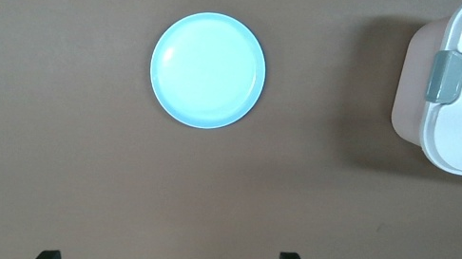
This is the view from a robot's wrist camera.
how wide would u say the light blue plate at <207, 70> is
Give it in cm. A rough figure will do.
Approx. 19 centimeters
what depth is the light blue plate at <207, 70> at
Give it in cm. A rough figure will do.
Approx. 60 centimeters
